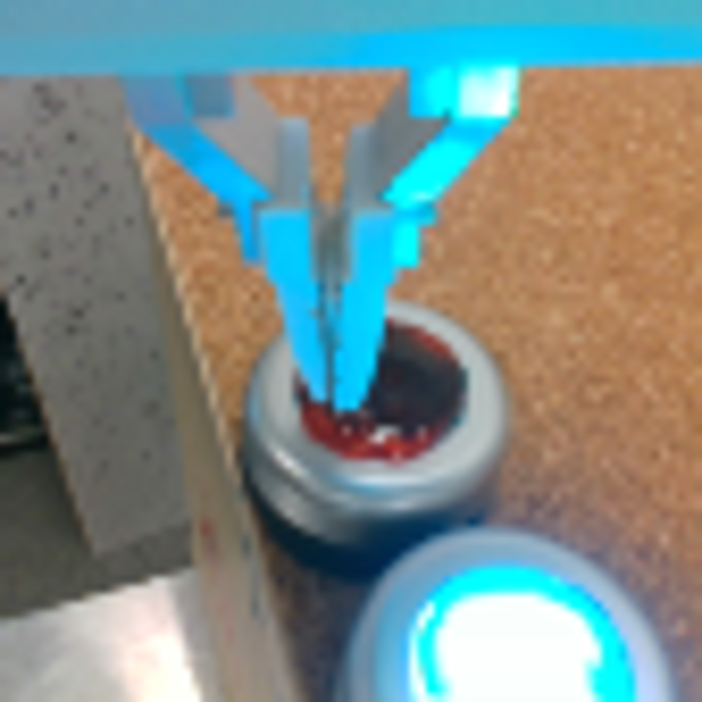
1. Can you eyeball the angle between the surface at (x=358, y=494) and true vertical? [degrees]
51
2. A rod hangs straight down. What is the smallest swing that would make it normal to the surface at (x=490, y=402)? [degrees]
19
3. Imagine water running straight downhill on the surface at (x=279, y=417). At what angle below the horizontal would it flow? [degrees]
20
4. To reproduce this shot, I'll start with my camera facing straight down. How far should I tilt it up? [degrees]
40
